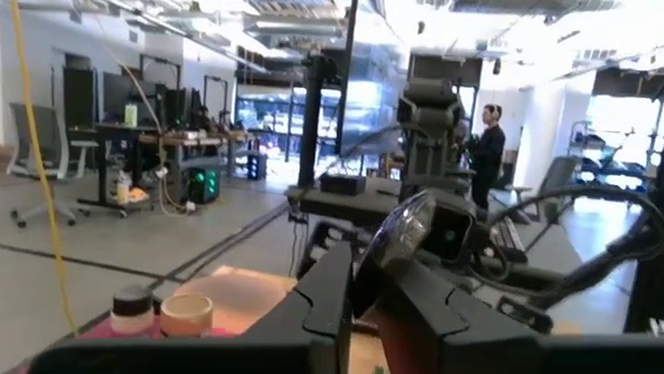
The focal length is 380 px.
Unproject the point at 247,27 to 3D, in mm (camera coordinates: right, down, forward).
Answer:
(-1216, -2290, 5402)

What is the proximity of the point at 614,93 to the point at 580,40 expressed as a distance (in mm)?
868

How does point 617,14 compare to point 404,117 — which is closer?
point 404,117

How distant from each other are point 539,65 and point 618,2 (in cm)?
139.3

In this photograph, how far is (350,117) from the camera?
1012mm

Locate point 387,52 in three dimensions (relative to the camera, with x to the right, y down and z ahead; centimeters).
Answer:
(18.4, -45.3, 127.9)

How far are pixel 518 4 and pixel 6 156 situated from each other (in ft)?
21.380

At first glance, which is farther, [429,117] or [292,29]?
[292,29]

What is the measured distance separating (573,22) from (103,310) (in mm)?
5506

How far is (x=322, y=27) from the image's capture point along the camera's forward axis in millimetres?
5189

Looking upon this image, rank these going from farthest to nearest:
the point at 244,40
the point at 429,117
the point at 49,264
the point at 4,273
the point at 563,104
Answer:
the point at 244,40
the point at 563,104
the point at 49,264
the point at 4,273
the point at 429,117

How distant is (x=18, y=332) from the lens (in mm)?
1841

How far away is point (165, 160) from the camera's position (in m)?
4.451

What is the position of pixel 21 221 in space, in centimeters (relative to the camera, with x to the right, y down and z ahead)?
(-276.9, 30.4, 327.1)

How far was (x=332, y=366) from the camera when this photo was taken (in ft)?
0.170

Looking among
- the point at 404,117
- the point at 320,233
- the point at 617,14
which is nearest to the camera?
the point at 320,233

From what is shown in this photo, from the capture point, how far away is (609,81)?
202.75 inches

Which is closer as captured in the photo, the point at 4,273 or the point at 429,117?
the point at 429,117

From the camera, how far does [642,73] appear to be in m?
5.160

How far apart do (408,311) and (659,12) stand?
5.400 metres

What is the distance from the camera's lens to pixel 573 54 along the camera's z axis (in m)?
5.112

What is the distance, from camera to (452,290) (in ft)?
0.242

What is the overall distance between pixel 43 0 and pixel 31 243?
376.7 centimetres
